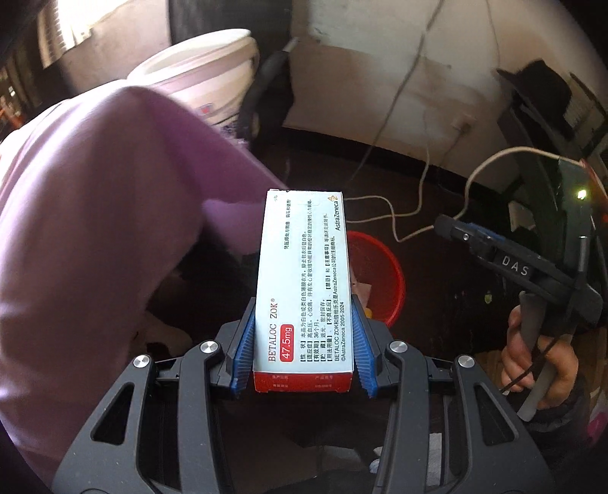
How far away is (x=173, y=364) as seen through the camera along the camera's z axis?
7.1 cm

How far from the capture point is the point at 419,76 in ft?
1.955

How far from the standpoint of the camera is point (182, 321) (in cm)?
75.2

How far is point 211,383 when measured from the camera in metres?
0.062

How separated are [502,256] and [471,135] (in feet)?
3.072

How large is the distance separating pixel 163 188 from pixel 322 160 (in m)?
0.990

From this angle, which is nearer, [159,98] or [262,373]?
[262,373]

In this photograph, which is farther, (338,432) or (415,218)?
(415,218)

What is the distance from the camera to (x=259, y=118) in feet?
1.781

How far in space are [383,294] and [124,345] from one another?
448 millimetres

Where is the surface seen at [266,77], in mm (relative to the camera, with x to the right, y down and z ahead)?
(-75, -324, 370)

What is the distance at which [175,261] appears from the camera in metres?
0.184

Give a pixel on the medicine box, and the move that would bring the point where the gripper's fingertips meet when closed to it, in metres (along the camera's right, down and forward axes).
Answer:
(304, 281), offset (0.000, -0.016, -0.015)

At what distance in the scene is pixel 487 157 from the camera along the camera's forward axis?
76.3 cm

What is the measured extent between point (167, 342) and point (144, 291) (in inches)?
23.60

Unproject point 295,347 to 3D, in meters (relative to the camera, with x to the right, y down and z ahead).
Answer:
(-0.004, 0.047, 0.098)

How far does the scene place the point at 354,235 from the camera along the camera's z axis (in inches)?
17.19
